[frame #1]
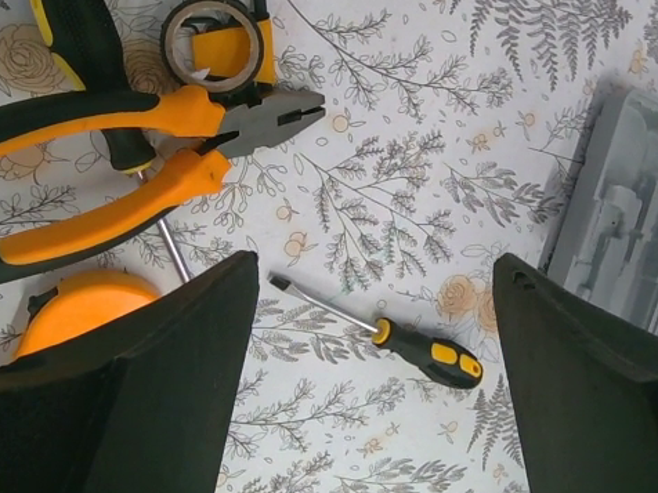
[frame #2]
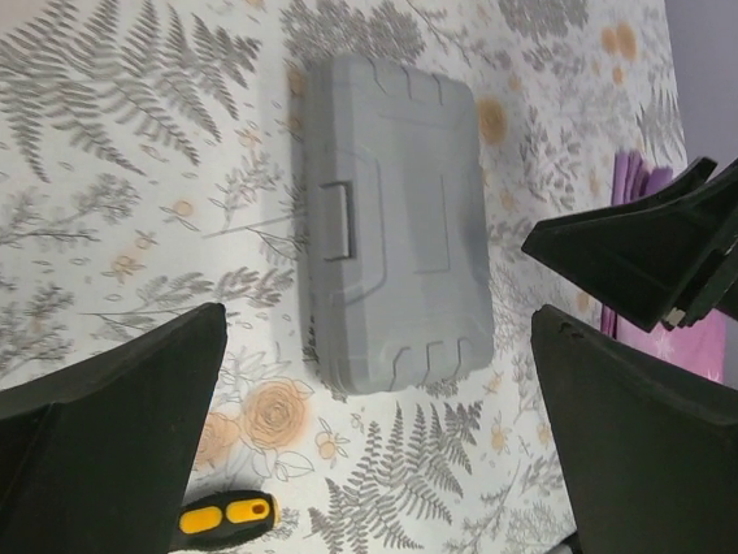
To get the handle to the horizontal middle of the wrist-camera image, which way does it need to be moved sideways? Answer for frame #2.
Right.
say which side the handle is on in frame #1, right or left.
Right.
